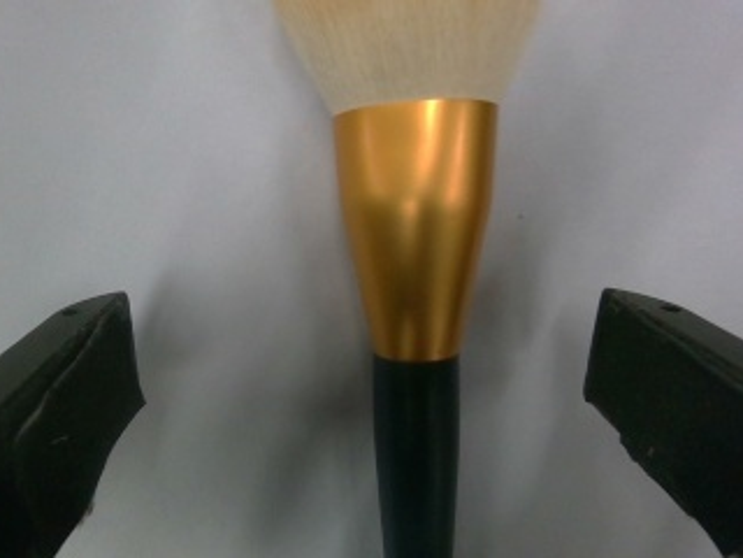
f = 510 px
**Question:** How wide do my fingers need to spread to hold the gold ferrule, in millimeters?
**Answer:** 24 millimeters

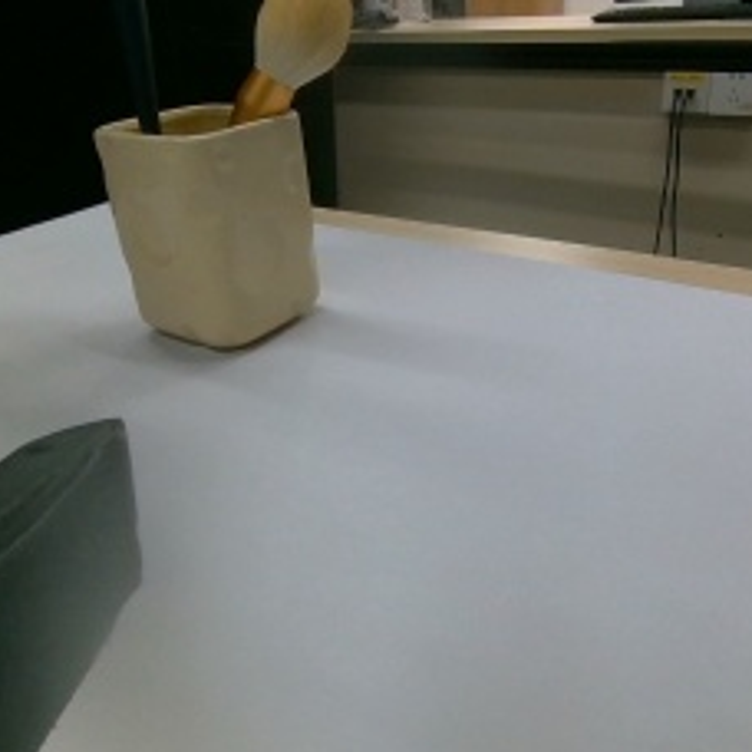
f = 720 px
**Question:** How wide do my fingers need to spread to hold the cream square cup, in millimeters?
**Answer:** 97 millimeters

